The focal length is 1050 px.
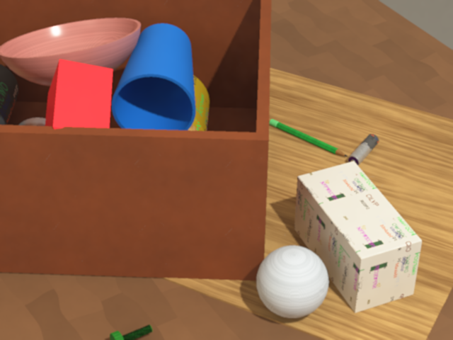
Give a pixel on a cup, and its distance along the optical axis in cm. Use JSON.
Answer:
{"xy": [157, 93], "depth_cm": 109.8}

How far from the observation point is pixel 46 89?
1.24 m

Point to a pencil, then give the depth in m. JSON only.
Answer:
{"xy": [306, 137], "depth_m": 1.191}

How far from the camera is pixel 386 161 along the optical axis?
116.8cm

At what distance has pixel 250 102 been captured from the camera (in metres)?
1.24

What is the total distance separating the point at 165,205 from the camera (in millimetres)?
963

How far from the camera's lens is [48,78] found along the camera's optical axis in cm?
103.6

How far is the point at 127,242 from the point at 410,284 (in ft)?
0.89

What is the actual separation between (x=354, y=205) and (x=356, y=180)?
0.126ft

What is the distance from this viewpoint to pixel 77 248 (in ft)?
3.28

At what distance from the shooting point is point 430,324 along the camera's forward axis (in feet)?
3.19

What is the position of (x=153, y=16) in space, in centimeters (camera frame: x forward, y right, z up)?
(117.1, -8.1, 17.2)

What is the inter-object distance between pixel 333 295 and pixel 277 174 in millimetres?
191

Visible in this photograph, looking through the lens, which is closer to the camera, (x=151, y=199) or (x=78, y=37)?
(x=151, y=199)

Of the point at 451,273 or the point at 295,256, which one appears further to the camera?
the point at 451,273

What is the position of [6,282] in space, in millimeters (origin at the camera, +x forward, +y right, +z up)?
(1016, -214, -110)

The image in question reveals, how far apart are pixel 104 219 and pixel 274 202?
213mm

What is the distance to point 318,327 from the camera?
96.9 cm

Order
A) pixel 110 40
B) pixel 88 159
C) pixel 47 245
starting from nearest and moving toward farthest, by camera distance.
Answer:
pixel 88 159 → pixel 47 245 → pixel 110 40
